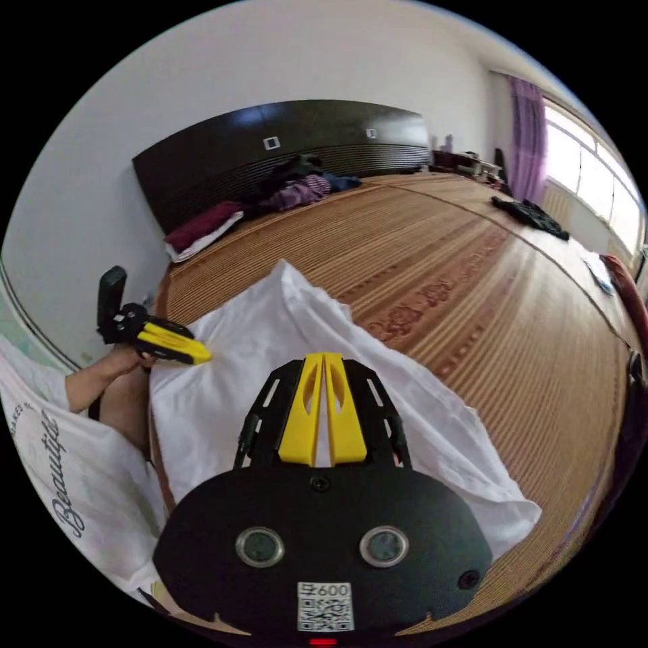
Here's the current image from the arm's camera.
1. distance camera point (x=306, y=204)
0.914m or so.
2. Point (x=340, y=200) from point (x=306, y=204), distance?
Roughly 0.188m.
3. how far away is point (x=206, y=185) from the camera in this shot
Looks like 0.955m.
